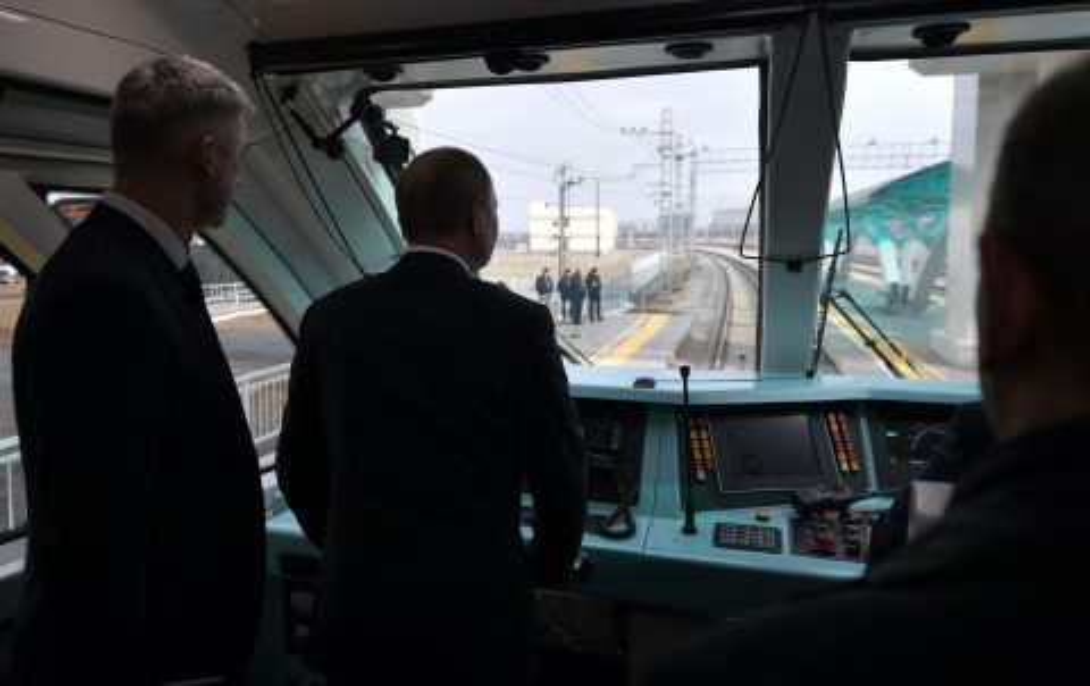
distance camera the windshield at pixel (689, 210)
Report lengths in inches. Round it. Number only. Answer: 112
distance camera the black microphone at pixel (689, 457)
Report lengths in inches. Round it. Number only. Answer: 101
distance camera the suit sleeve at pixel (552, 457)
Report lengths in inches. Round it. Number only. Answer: 74
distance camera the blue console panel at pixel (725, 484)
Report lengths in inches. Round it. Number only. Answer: 100
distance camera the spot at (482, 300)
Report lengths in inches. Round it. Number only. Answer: 73
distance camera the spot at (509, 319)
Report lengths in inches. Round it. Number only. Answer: 73
